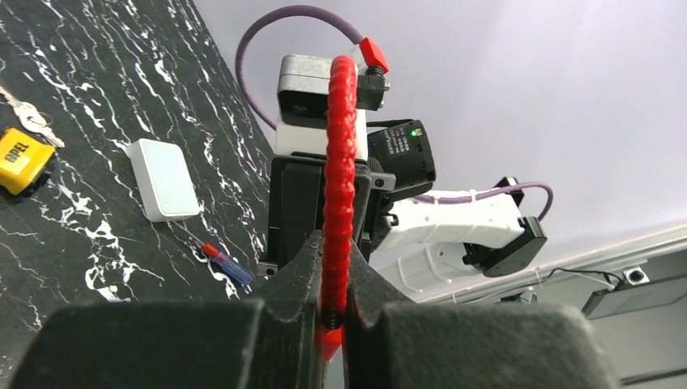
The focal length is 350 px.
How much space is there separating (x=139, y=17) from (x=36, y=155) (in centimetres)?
35.7

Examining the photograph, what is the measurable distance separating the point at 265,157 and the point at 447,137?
410mm

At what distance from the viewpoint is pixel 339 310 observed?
90mm

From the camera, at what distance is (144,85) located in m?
0.505

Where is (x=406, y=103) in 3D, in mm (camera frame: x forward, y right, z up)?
(777, 154, 210)

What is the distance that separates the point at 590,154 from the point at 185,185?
0.807 meters

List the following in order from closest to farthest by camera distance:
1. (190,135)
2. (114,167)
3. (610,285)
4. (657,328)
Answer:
(114,167), (190,135), (610,285), (657,328)

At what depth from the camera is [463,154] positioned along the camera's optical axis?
79.4 centimetres

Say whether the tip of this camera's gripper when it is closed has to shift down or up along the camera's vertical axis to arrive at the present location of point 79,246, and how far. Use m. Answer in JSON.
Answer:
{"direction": "down", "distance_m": 0.030}

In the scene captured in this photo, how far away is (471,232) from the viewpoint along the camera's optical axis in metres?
0.409

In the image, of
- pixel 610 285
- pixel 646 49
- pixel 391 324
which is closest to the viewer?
pixel 391 324

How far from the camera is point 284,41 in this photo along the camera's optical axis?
0.771 meters

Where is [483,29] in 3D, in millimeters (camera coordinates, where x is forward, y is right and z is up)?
(702, 296, 340)

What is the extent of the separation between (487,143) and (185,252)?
652 mm

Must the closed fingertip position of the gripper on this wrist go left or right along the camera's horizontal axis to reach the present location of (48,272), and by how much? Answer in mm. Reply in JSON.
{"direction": "left", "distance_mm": 252}

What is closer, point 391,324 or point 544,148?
point 391,324

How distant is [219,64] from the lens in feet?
2.435

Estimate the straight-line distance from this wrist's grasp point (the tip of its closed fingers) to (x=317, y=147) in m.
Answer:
0.093

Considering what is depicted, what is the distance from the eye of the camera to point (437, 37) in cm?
72.2

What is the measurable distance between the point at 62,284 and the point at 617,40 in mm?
949

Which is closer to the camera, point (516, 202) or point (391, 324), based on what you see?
point (391, 324)

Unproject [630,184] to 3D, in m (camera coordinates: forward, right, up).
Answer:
(0.757, 0.643, 0.030)

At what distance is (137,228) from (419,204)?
32.3cm

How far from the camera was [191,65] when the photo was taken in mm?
641

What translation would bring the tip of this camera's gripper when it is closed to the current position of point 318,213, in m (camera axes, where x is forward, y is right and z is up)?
(0.063, -0.009, 0.008)

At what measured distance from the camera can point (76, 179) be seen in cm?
35.9
